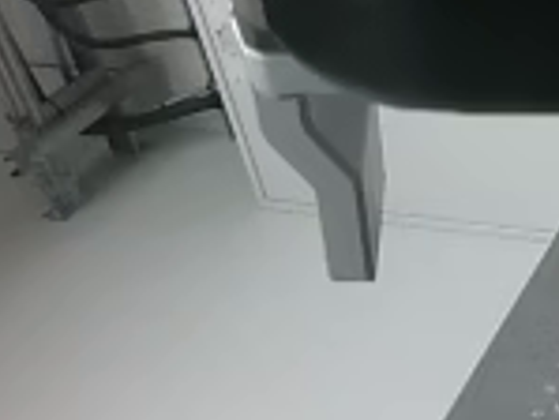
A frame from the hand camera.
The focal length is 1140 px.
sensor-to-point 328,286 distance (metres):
1.9
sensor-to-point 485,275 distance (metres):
1.8
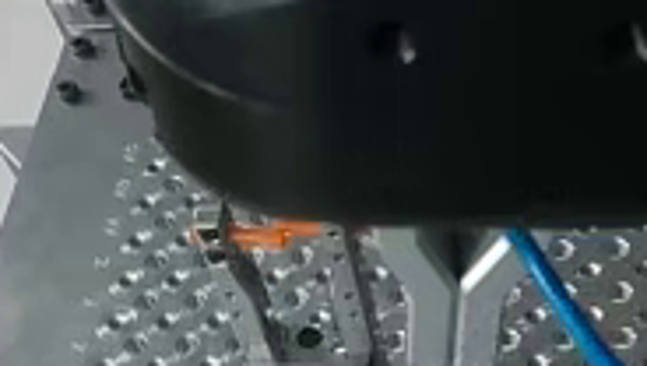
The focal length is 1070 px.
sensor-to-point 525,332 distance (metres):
0.4
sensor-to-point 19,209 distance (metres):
0.5
